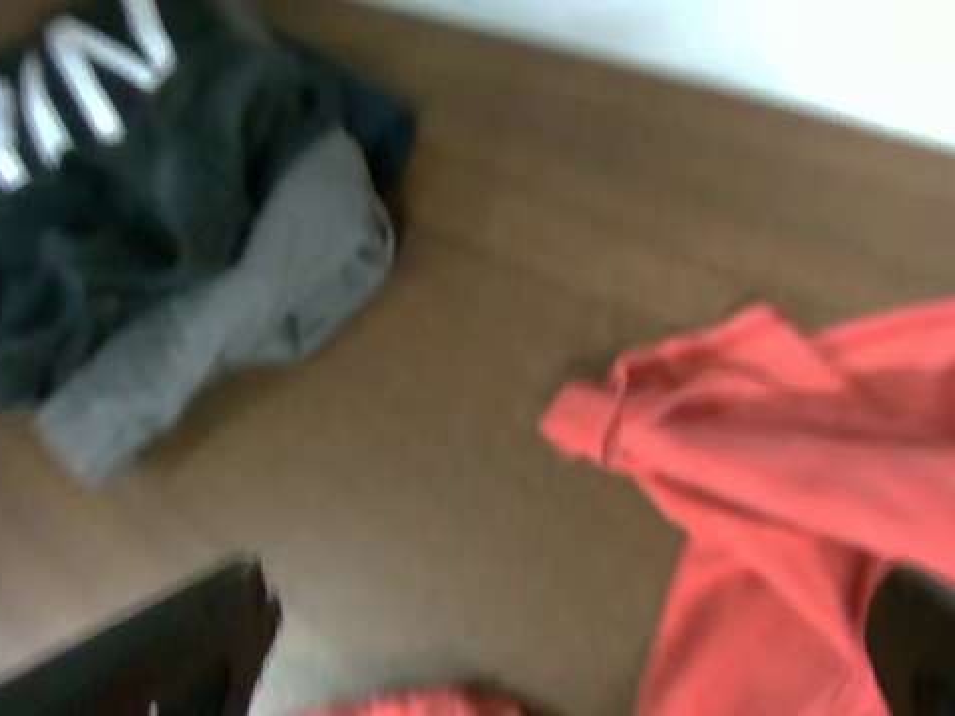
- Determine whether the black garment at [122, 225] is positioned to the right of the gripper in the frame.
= No.
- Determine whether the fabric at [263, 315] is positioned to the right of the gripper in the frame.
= No.
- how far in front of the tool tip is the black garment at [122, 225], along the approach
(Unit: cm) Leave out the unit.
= 27.6
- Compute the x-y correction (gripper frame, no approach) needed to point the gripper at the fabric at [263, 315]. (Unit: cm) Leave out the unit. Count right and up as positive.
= -17.9, -6.2
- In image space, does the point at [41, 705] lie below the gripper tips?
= Yes.
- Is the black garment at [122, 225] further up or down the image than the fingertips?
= Up.
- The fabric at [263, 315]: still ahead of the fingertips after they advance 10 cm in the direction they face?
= Yes.
